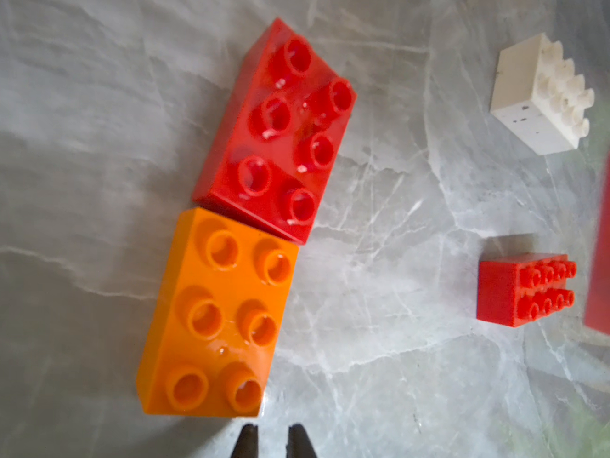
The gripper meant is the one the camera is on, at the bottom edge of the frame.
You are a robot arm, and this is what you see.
[INFO] the small red brick at column 520, row 291 distance along gripper axis: 3.1 inches
[INFO] hand lateral shift for the orange brick at column 221, row 314: left 0.5 inches
[INFO] claw alignment to the red six-stud brick at column 279, row 130: right 0.1 inches / up 3.2 inches
[INFO] fingers to the red six-stud brick at column 279, row 130 forward along the approach axis: 1.0 inches
[INFO] TCP to the white brick at column 538, row 100 along tool axis: 4.4 inches
[INFO] sideways and up-down TCP shift to the white brick at column 538, row 100: right 5.3 inches / up 3.5 inches
[INFO] sideways move to the small red brick at column 520, row 291: right 5.2 inches
